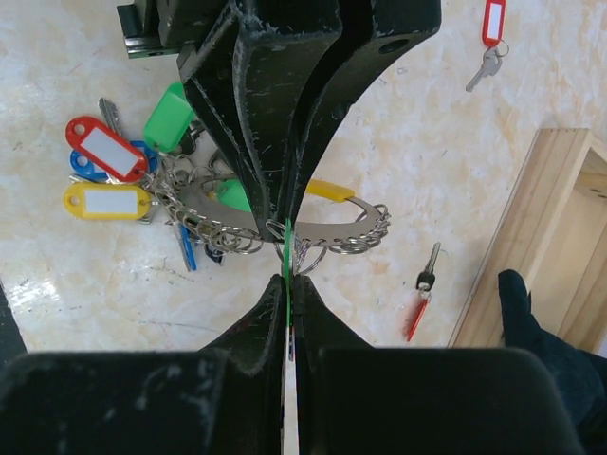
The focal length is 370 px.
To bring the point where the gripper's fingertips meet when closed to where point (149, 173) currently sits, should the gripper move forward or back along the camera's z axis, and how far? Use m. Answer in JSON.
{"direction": "forward", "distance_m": 0.084}

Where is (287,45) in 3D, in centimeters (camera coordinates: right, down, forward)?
(-0.3, -3.8, 7.5)

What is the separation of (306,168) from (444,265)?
11.65 inches

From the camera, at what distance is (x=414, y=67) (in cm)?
31.8

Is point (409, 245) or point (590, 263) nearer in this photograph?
point (409, 245)

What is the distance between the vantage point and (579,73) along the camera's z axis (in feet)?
1.390

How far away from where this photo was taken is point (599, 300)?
1.656ft

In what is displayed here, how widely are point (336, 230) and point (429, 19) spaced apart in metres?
0.122

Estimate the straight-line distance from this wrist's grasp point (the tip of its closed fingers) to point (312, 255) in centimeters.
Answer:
16.5

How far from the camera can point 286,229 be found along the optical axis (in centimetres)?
15.5

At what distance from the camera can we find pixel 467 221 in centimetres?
39.3

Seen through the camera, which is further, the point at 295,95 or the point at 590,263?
the point at 590,263

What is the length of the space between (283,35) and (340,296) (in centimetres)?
28.5

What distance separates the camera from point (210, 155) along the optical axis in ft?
0.838

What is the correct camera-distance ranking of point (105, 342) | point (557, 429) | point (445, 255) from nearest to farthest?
point (557, 429), point (105, 342), point (445, 255)

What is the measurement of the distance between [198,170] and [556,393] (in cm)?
24.5

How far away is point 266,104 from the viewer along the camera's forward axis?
101mm

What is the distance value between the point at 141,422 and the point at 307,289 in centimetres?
9.3

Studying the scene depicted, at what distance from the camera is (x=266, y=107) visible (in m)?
0.103

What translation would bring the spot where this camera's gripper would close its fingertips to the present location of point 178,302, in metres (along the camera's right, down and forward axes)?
(-0.087, 0.032, 0.121)

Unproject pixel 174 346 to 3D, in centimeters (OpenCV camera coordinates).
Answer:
(-9.6, 8.6, 27.6)

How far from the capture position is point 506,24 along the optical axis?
1.165 feet

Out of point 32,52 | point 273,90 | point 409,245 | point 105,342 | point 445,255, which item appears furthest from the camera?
point 445,255

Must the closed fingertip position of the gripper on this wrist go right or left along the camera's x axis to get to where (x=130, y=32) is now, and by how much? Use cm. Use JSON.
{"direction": "left", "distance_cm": 5.8}

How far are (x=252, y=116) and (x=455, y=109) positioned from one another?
303mm

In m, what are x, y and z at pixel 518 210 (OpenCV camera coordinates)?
(0.235, -0.022, 0.404)

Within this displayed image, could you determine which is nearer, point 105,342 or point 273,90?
point 273,90
